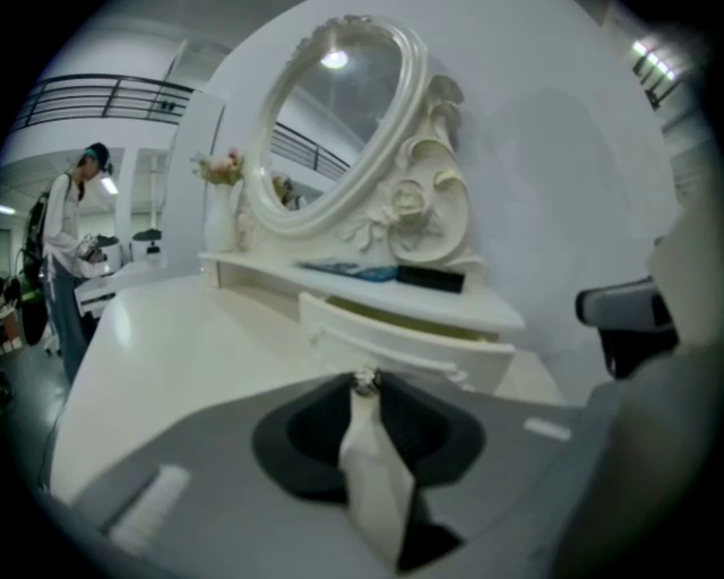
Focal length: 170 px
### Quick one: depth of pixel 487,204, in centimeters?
Pixel 487,204 lies at roughly 22.0 centimeters from the camera.

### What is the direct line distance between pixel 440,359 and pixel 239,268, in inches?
The real-world distance between pixel 440,359 and pixel 239,268 is approximately 20.2 inches.

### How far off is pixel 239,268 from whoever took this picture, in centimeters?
From the viewpoint of this photo, pixel 239,268 is 41.4 centimeters away.

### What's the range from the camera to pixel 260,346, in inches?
Seen from the camera, pixel 260,346 lies at a depth of 7.4 inches.

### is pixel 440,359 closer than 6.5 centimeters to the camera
no

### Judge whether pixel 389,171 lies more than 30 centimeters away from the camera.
no

